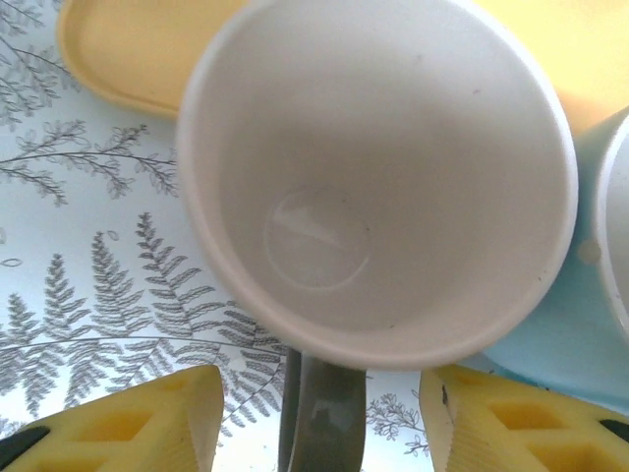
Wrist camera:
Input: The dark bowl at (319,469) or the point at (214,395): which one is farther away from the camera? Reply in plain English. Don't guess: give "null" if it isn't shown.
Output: null
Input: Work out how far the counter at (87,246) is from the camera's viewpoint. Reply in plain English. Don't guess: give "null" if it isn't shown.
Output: The distance from the camera to the counter at (87,246) is 15.7 centimetres.
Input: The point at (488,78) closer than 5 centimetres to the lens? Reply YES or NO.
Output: NO
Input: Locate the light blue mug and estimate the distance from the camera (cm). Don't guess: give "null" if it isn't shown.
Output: (589,295), 7.8 centimetres
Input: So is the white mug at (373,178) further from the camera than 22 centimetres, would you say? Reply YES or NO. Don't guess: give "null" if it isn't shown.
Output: NO
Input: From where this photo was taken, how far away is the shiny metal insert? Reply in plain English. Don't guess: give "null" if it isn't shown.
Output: null
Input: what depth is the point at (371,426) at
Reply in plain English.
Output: Relative to the camera, the point at (371,426) sits at a depth of 16.1 centimetres.
